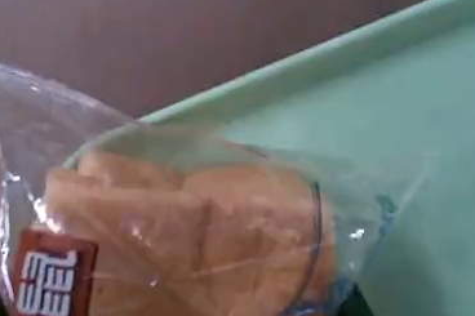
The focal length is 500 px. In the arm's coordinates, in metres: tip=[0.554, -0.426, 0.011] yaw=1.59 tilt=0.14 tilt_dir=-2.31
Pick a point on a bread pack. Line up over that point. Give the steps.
Bread pack: at (178, 279)
Going straight down, the gripper lands at: (179, 278)
Error right in the image ~ 0.006 m
Error up in the image ~ 0.014 m
Image right, in the arm's axes = (cos(yaw), sin(yaw)) = (cos(1.59), sin(1.59)) = (-0.019, 1.000)
Image up, in the arm's axes = (-sin(yaw), cos(yaw)) = (-1.000, -0.019)
Move = error right * image right + error up * image up = 0.006 * (-0.019, 1.000) + 0.014 * (-1.000, -0.019) = (-0.014, 0.006) m
New position = tip + move = (0.554, -0.426) + (-0.014, 0.006) = (0.540, -0.420) m
Distance to move = sqrt((-0.014)**2 + 0.006**2) = 0.015 m
Lined up to begin with (within 0.02 m)? 0.015 < 0.02, so yes
